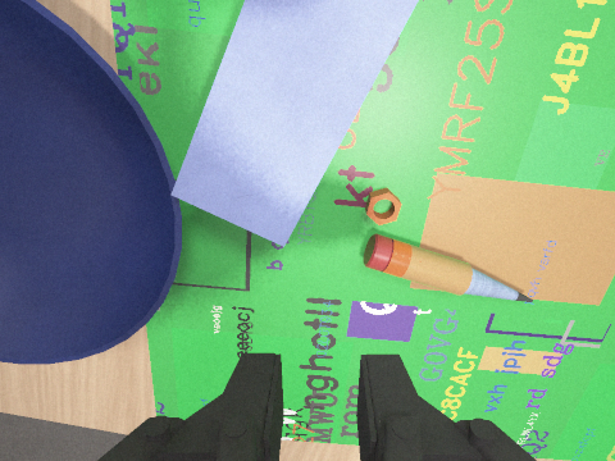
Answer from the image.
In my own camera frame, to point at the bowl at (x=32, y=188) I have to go up.
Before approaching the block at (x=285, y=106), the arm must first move 0.5in to the left and 2.4in up.
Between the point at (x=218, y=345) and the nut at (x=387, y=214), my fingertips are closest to the nut at (x=387, y=214).
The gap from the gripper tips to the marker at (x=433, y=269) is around 4.5in.
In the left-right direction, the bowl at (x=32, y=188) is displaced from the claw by 5.8in to the left.
